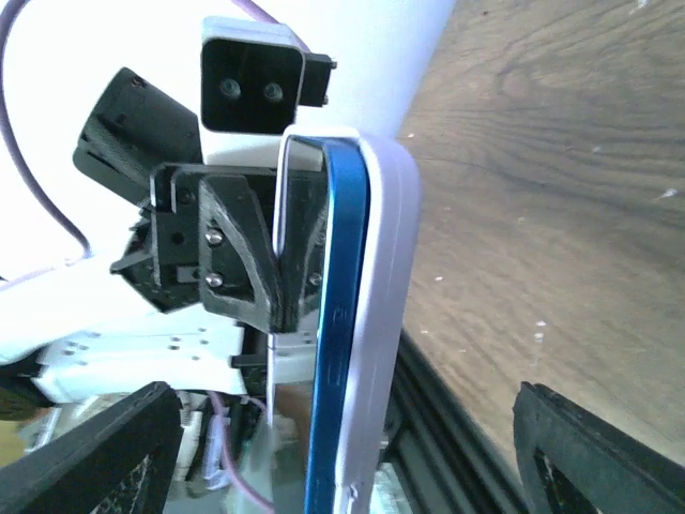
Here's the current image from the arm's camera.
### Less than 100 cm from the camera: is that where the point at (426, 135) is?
yes

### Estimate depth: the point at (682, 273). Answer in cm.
approximately 21.7 cm

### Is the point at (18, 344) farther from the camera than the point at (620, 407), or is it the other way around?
the point at (18, 344)

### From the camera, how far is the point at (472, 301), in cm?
approximately 36.3 cm

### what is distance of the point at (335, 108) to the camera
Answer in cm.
approximately 66.9 cm

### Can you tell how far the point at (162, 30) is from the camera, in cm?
approximately 57.1 cm

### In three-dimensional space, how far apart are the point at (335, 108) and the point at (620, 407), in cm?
approximately 57.0 cm

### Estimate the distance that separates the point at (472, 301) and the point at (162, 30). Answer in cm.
approximately 54.5 cm

